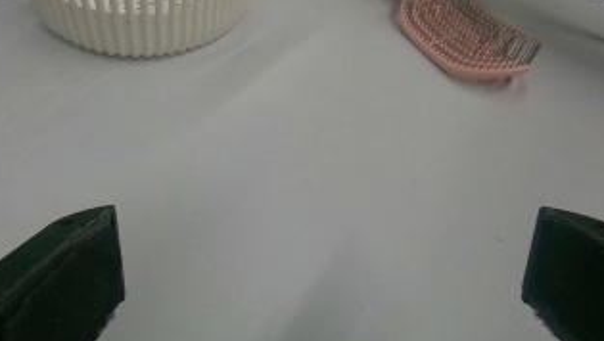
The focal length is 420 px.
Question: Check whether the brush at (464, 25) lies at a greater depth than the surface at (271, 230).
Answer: Yes.

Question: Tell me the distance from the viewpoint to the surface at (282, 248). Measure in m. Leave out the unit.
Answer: 0.19

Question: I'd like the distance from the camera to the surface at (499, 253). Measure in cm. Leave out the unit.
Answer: 21

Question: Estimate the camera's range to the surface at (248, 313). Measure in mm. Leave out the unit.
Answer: 165

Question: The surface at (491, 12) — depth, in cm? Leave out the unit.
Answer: 41

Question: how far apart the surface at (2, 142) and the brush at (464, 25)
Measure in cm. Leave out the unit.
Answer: 34

